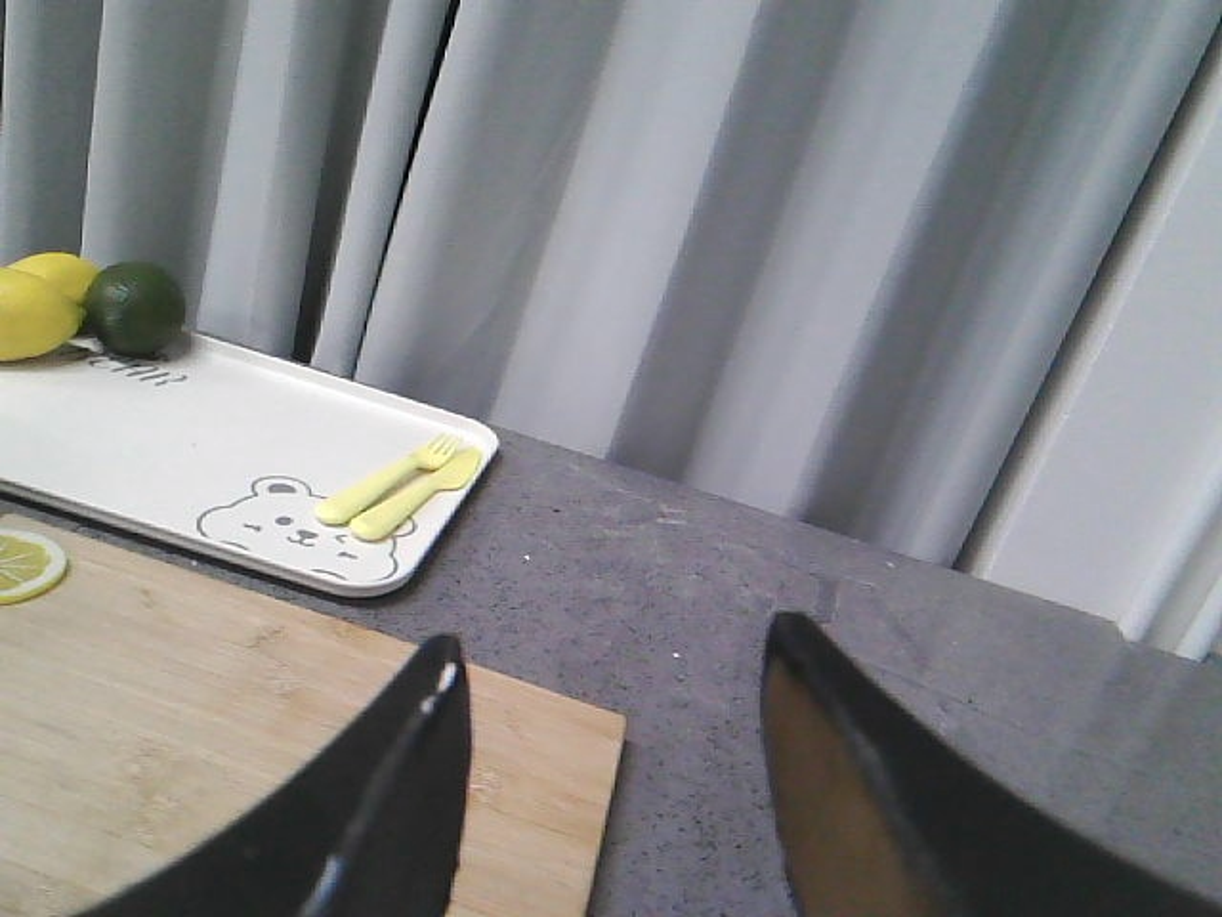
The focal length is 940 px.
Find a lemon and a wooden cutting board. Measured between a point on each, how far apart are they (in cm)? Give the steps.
Lemon: pixel (41, 316), depth ≈ 63.0 cm
Wooden cutting board: pixel (167, 692), depth ≈ 39.2 cm
Difference in the image plane ≈ 26.8 cm
Depth difference = 63.0 − 39.2 = 23.8 cm
Total distance = √(difference in the image plane² + depth difference²) = √(26.8² + 23.8²) = 35.8 cm
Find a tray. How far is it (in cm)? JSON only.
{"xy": [210, 447], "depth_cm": 61.0}
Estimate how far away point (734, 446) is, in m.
0.789
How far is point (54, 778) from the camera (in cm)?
34.0
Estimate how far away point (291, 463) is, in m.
0.621
